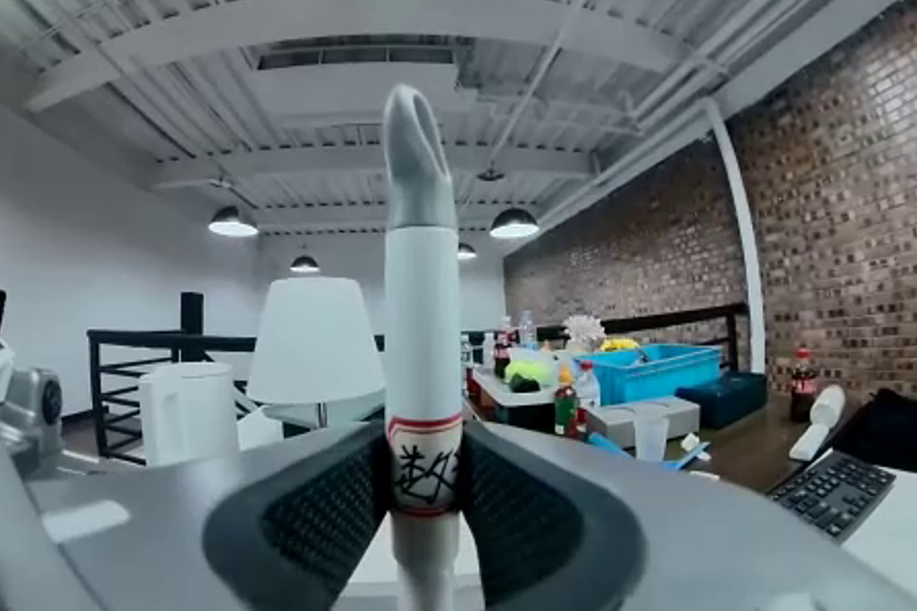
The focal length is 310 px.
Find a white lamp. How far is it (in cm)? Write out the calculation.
Pixel: (315, 352)
Opposite edges: (312, 402), (336, 279)
Apparent size = √((336 - 312)² + (402 - 279)²) = 125 px
Real size ≈ 17.2 cm
Depth = focal length · real size / apparent size = 310 · 17.2 / 125 = 42.7 cm
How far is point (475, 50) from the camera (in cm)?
201.9
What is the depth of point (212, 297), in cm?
399.5
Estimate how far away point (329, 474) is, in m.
0.07
